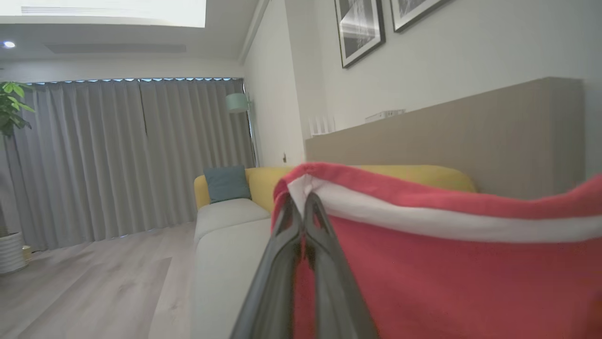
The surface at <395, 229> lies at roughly 11.1 centimetres from the camera.
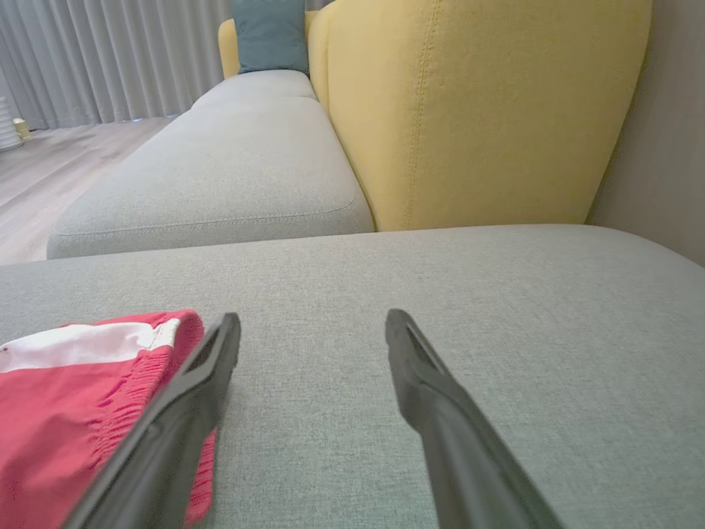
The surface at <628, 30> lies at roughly 45.8 centimetres from the camera.
